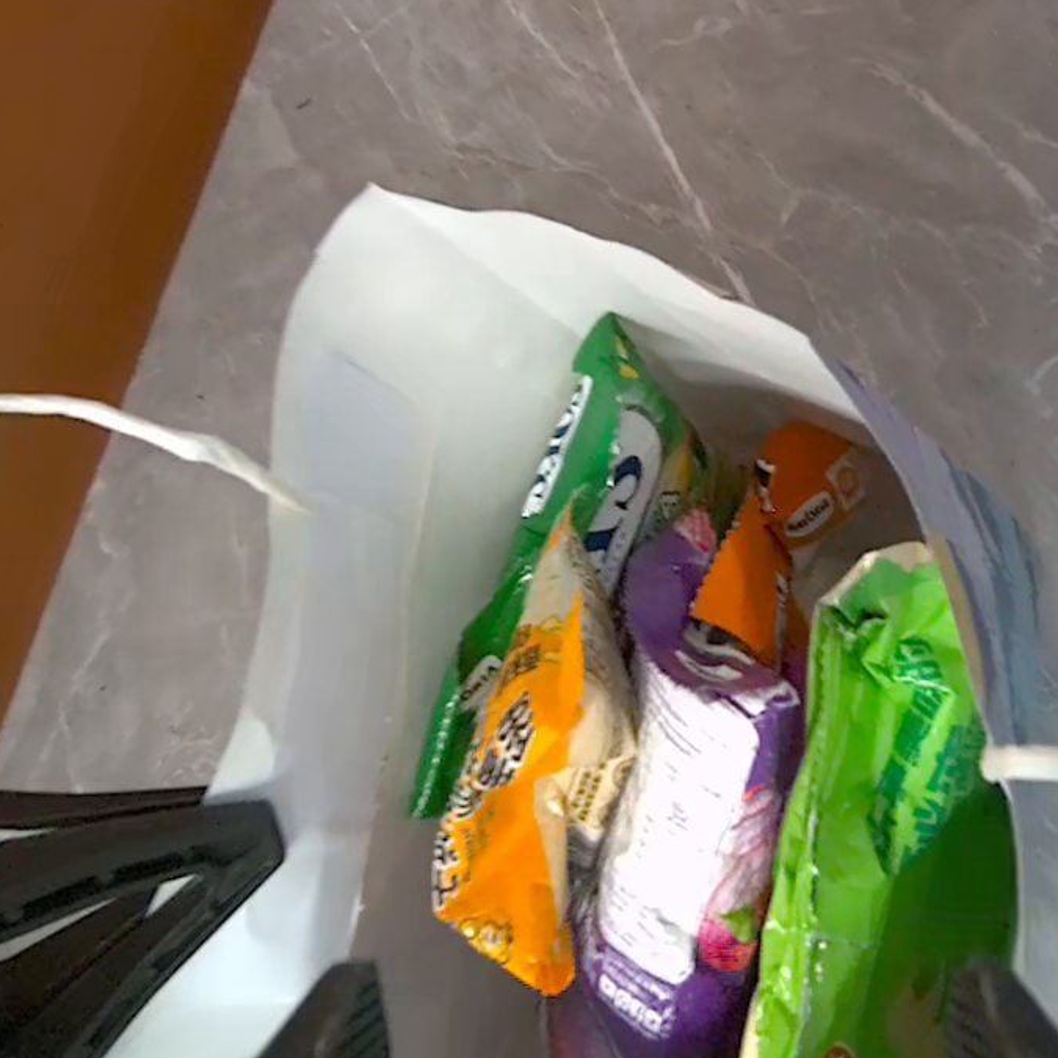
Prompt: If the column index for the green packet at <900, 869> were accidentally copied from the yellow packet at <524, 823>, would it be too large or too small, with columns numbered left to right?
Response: too small

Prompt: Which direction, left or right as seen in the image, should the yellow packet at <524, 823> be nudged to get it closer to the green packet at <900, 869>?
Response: right

